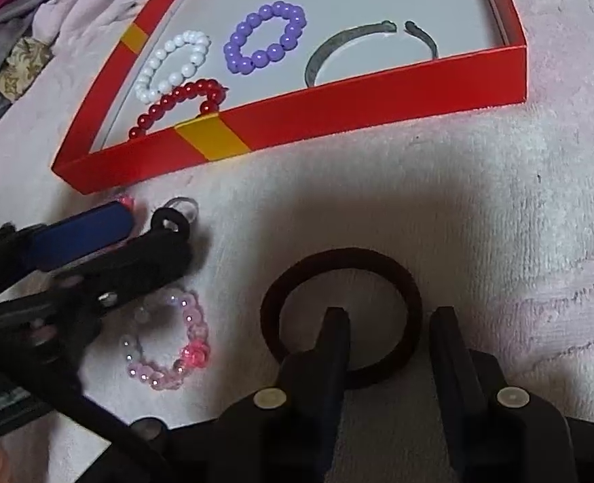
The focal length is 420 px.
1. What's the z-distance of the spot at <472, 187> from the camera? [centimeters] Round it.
14 centimeters.
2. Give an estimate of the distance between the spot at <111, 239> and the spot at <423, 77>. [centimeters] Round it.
16 centimeters.
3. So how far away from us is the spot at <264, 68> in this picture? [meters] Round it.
0.22 meters.
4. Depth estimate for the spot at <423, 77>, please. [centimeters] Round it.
14 centimeters.
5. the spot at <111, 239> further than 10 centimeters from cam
Yep.
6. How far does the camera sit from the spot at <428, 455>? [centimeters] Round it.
10 centimeters.
